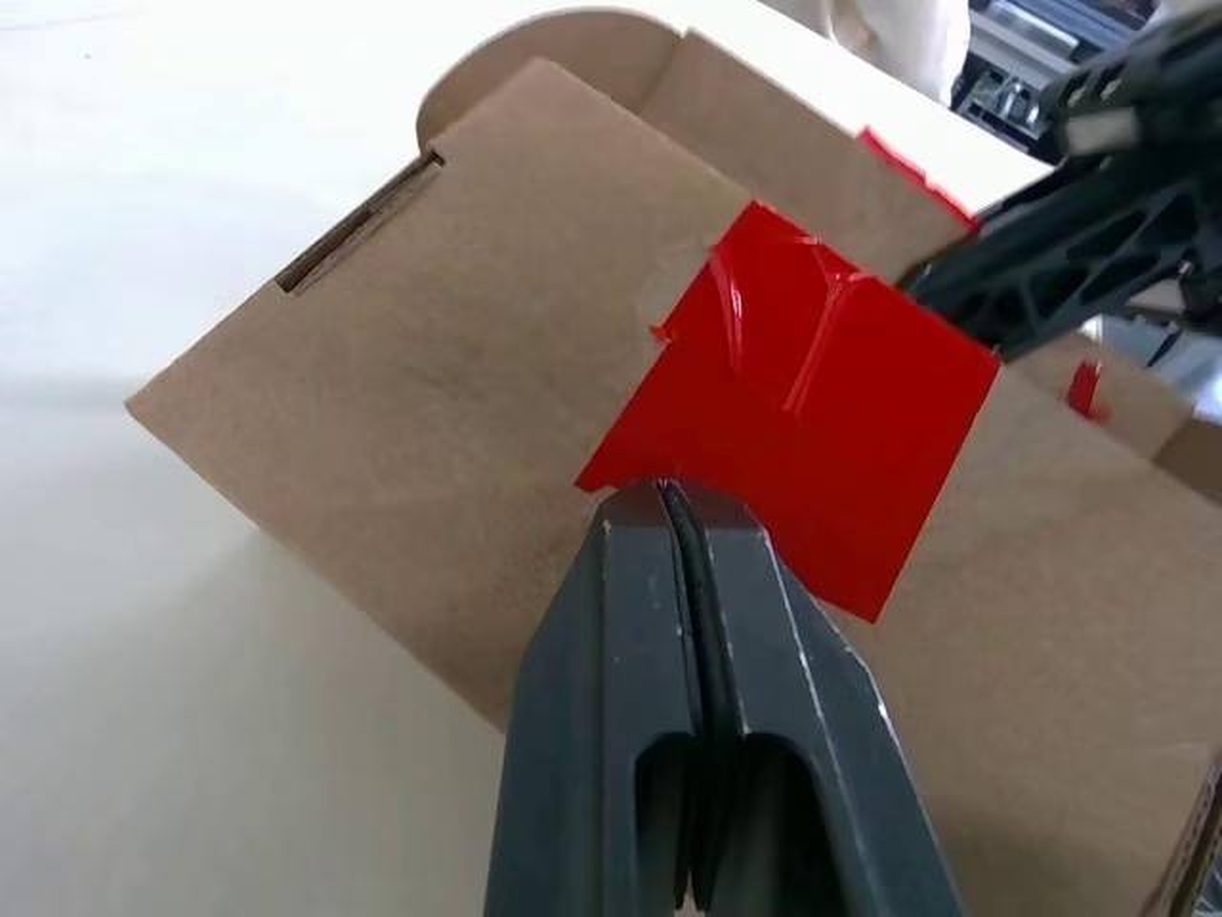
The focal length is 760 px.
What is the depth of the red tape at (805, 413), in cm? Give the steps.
Physical size ≈ 4.7 cm
Endpoints: (661, 341), (944, 483)
Size in pixels = √((944 − 661)² + (483 − 341)²) = 317 px
Depth = focal length × physical size / size in pixels = 760 × 4.7 / 317 = 11.3 cm
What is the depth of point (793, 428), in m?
0.11
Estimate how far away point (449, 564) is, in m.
0.10
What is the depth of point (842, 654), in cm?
6.5
